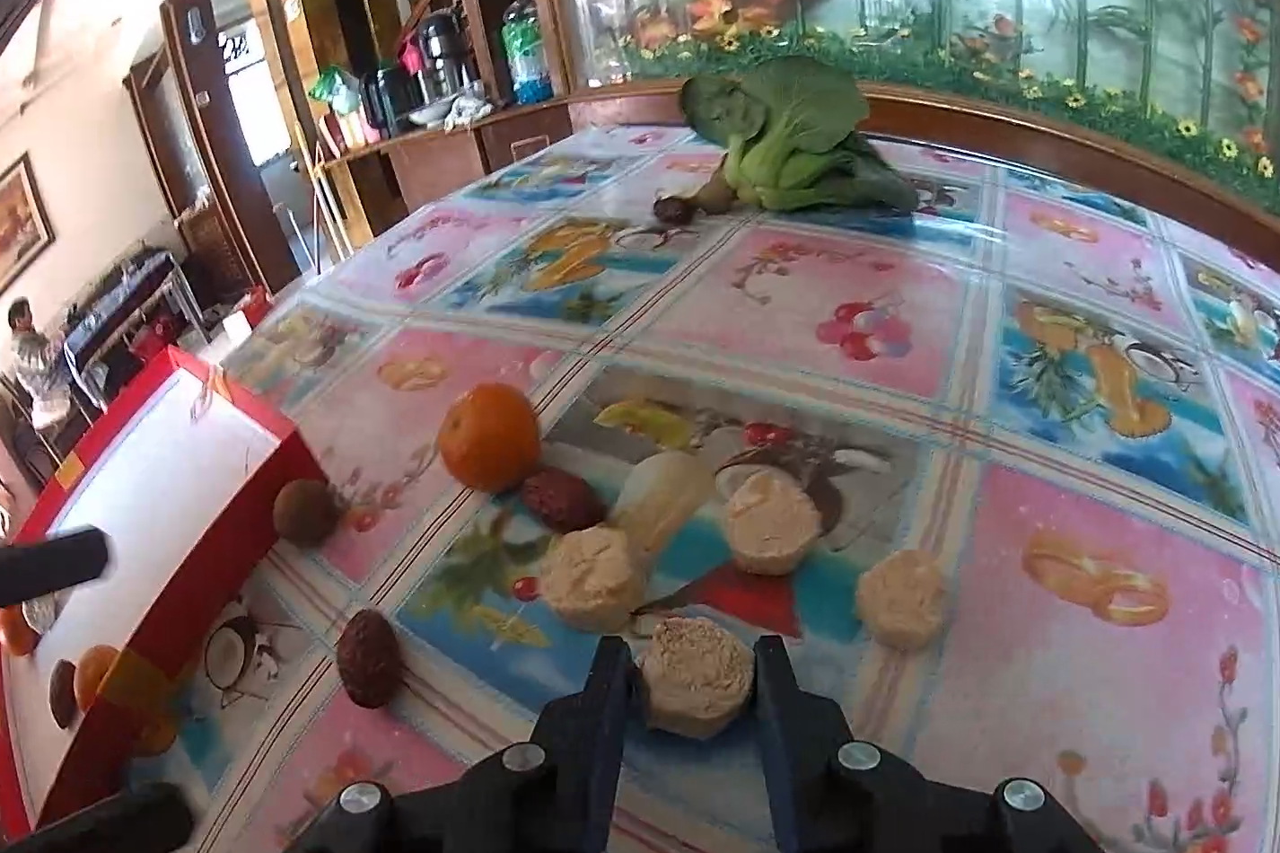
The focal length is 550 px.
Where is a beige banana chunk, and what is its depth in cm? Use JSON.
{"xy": [696, 690], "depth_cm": 11.0}
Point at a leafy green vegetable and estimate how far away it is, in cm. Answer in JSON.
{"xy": [776, 136], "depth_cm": 25.9}
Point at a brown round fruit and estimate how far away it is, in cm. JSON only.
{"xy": [307, 513], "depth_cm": 15.5}
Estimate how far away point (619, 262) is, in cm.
26.7
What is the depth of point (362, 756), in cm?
11.5
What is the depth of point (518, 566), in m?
0.150
